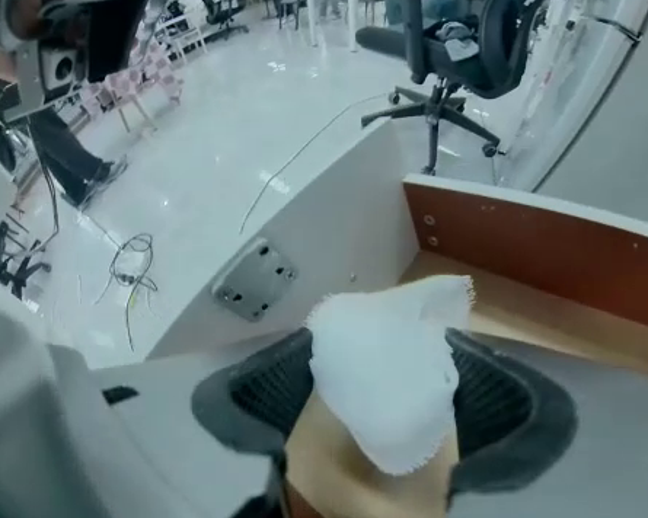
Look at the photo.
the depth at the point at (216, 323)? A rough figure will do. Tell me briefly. Close to 5 inches.
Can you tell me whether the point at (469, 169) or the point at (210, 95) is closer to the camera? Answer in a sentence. The point at (469, 169) is nearer.
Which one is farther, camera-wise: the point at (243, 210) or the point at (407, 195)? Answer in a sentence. The point at (243, 210) is further.
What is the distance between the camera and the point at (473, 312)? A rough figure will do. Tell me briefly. Looks like 7 inches.
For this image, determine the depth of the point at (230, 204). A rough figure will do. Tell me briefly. About 34 inches.
